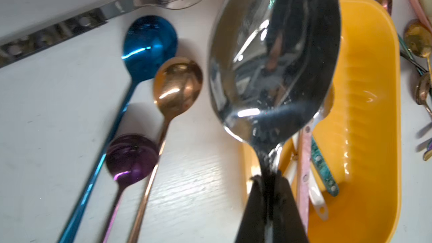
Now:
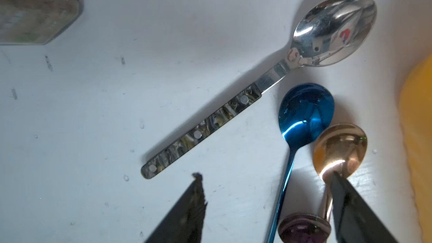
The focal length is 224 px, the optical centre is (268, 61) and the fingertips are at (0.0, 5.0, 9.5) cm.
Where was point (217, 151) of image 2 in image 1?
[41, 75]
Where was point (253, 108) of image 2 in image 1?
[96, 36]
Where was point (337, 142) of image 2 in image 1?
[175, 70]
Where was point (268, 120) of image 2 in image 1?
[112, 51]
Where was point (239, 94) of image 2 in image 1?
[79, 15]
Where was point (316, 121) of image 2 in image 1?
[158, 47]
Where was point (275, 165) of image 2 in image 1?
[113, 97]
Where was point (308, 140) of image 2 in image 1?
[151, 70]
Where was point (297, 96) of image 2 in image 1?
[140, 22]
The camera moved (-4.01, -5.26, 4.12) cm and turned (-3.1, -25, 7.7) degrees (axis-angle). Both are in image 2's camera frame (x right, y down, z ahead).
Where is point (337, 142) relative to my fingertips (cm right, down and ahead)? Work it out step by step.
Same point in image 1: (175, 70)
Lens distortion: small
Without the rotation = (175, 70) rotated by (3.1, 25, -7.7) degrees = (278, 63)
Shift in y = 63 − 142 = -79 px
Pixels from centre = 63 − 61 = 2 px
Depth = (focal length × move down − pixels from centre × move ahead) / shift = (224 × (-5.26) − 2 × 4.12) / (-79) = (-1178.24 − 8.24) / (-79) = -1186.48 / (-79) = 15.0 cm
Right of the camera ≈ 4.7 cm
Down from the camera ≈ 5.1 cm
Offset = (right, down, depth) − fingertips = (4.7, 5.1, 15.0) − (0.0, 5.0, 9.5) = (4.7, 0.1, 5.5) cm
Would the fingertips close on that exact spot? no
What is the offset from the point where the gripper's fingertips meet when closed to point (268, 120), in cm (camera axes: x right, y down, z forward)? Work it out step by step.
Same point in image 1: (112, 51)
Lens distortion: small
Without the rotation = (112, 51) rotated by (3.1, 25, -7.7) degrees = (228, 53)
Shift in y = 53 − 120 = -67 px
Pixels from centre = 53 − 61 = -8 px
Depth = (focal length × move down − pixels from centre × move ahead) / shift = (224 × (-5.26) − (-8) × 4.12) / (-67) = (-1178.24 − (-32.96)) / (-67) = -1145.28 / (-67) = 17.1 cm
Right of the camera ≈ 0.0 cm
Down from the camera ≈ 4.2 cm
Offset = (right, down, depth) − fingertips = (0.0, 4.2, 17.1) − (0.0, 5.0, 9.5) = (0.0, -0.8, 7.6) cm
Would the fingertips close on that exact spot? no
